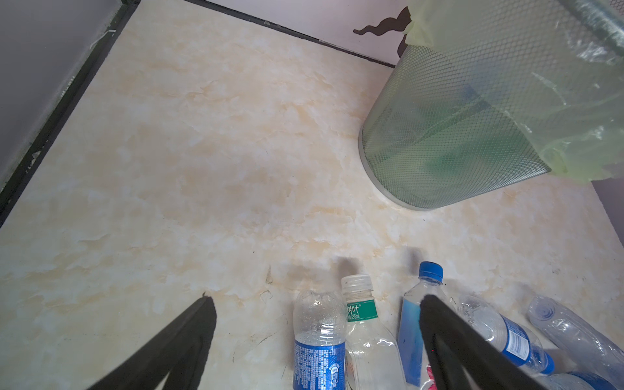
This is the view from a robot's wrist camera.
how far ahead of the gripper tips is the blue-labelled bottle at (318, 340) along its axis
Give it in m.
0.074 m
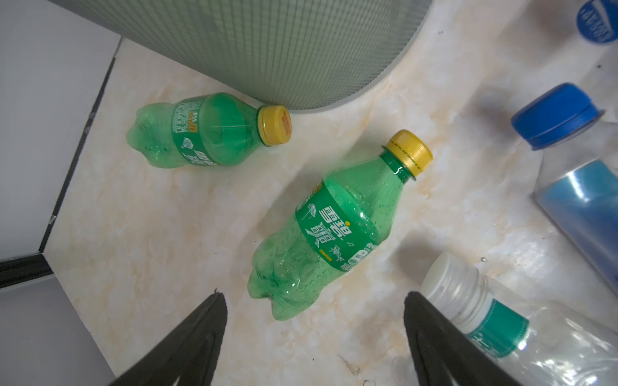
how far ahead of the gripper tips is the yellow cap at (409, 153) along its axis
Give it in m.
0.069 m
